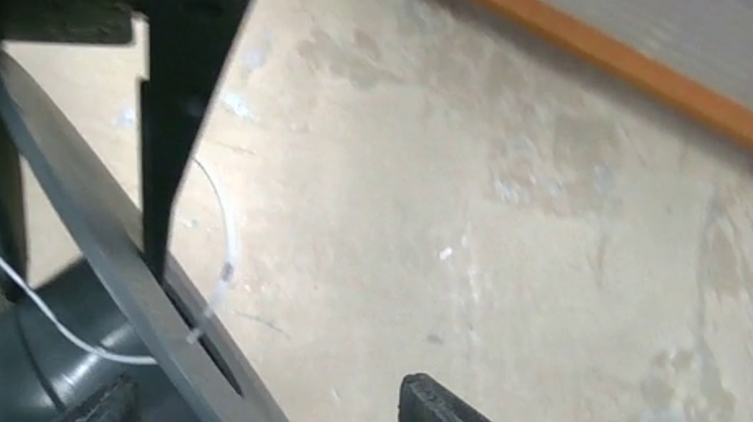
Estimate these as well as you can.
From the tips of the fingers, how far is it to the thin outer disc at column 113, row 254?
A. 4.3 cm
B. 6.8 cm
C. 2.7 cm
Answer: A. 4.3 cm
